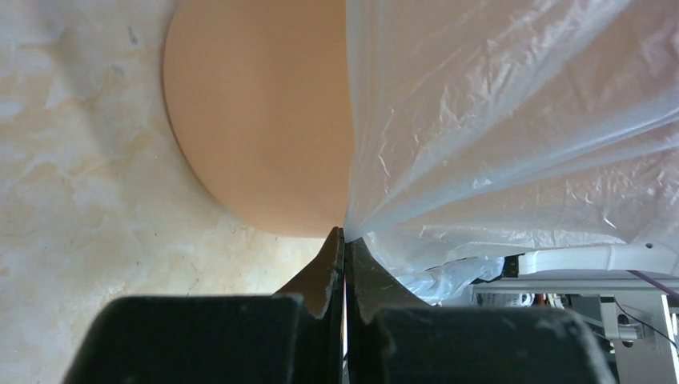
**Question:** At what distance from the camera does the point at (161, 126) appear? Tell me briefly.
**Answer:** About 8.3 inches from the camera.

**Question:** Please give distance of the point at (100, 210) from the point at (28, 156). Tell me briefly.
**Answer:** roughly 1.5 inches

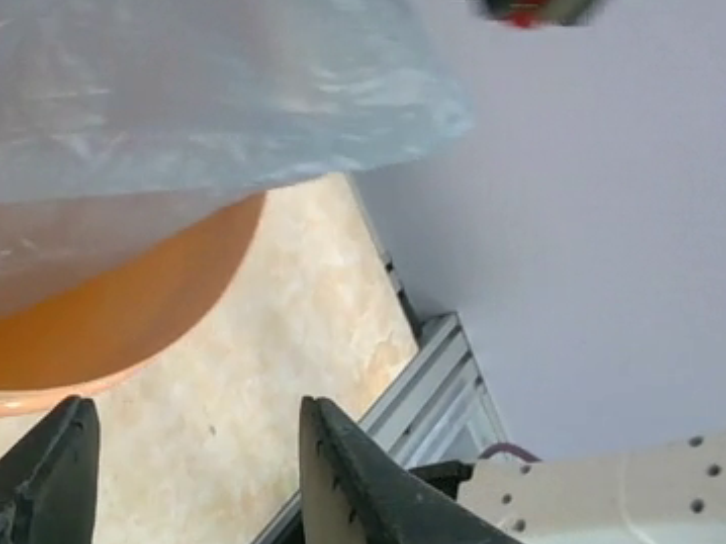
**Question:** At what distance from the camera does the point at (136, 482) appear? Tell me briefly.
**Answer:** About 20.9 inches from the camera.

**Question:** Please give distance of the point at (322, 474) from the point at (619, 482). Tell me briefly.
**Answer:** roughly 16.5 inches

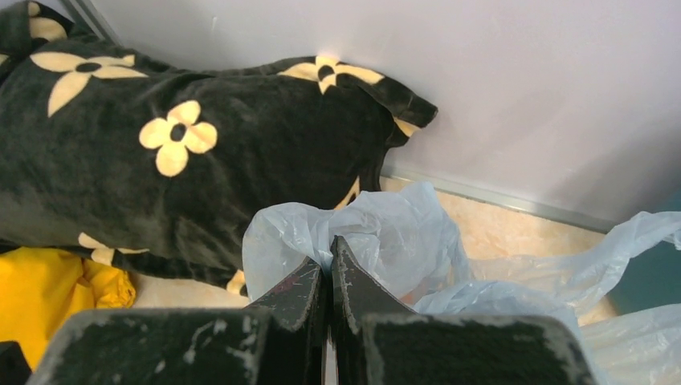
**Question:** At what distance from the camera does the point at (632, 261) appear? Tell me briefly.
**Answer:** About 18.1 inches from the camera.

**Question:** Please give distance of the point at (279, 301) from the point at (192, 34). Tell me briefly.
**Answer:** roughly 24.9 inches

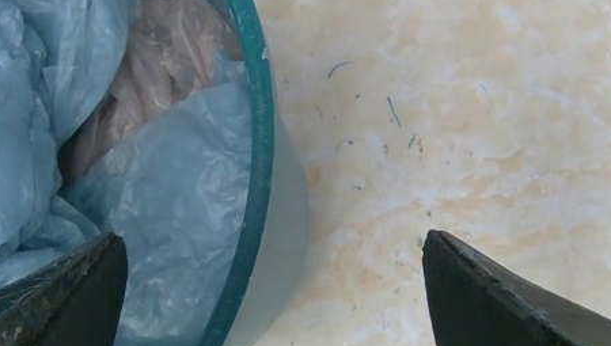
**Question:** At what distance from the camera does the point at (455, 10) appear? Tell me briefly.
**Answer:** About 17.4 inches from the camera.

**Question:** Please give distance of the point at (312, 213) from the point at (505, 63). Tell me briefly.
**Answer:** roughly 7.0 inches

